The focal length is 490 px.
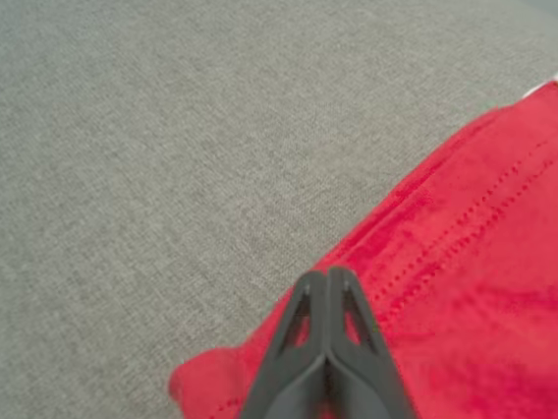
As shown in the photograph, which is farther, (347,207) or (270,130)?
(270,130)

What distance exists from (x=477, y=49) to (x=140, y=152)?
0.16 m

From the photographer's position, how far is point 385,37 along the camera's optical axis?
0.744 feet

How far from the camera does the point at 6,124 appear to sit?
186mm

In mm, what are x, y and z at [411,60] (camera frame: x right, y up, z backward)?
(59, 66, -215)

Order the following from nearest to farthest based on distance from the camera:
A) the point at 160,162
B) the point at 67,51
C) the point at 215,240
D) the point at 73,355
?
the point at 73,355 < the point at 215,240 < the point at 160,162 < the point at 67,51

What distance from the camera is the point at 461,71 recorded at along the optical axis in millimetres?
210

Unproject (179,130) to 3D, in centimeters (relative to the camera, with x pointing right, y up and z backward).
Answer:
(-3.6, 2.9, -18.1)

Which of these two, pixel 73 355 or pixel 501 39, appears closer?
pixel 73 355

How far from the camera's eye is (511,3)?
0.27 metres

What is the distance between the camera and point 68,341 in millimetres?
130

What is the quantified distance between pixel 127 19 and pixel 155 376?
0.569ft

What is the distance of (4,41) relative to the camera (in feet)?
0.73

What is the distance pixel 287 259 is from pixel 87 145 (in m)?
0.09

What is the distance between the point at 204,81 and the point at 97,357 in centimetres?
11.8

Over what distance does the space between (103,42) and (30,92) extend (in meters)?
0.04

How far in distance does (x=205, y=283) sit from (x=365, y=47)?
0.14 m

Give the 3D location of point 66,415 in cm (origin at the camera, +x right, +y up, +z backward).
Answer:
(-5.2, -5.1, -11.8)

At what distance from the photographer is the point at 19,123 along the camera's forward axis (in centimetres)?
18.6

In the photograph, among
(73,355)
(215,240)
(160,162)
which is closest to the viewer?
(73,355)

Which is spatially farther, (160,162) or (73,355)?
(160,162)

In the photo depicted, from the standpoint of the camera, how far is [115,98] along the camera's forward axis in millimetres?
193

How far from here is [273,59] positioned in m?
0.21
